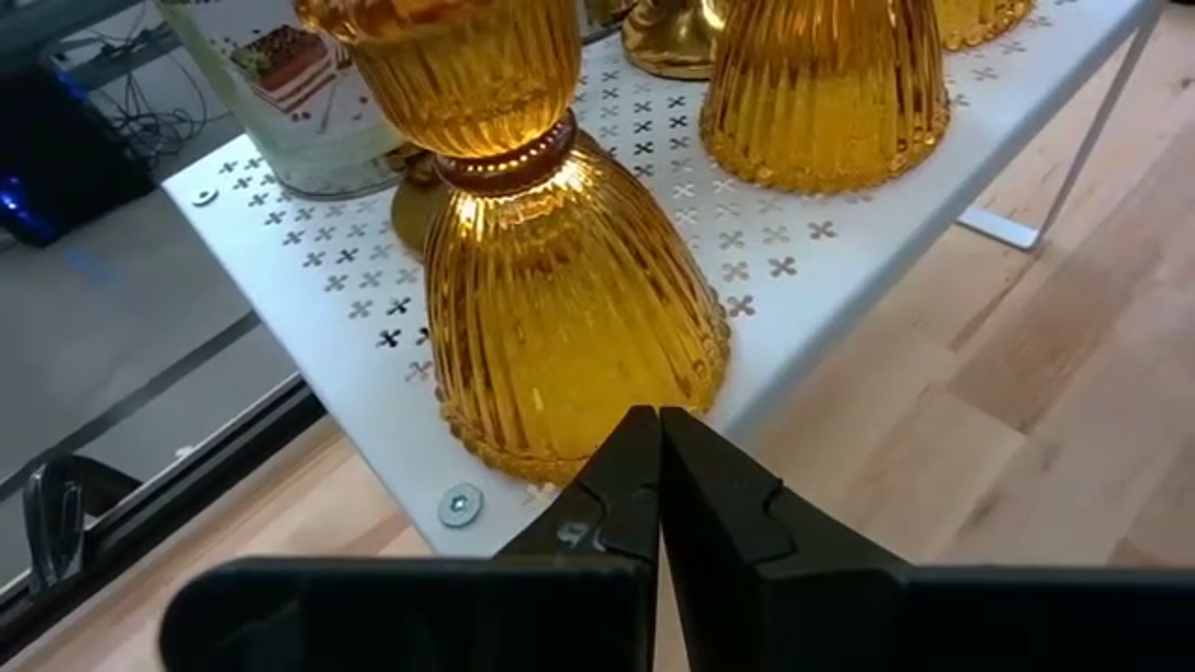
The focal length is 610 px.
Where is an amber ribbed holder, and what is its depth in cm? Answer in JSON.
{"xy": [828, 103], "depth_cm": 15.1}
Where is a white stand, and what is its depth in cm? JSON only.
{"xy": [984, 223], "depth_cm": 34.1}
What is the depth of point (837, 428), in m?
0.29
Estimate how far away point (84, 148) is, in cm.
182.9
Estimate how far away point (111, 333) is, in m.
1.62
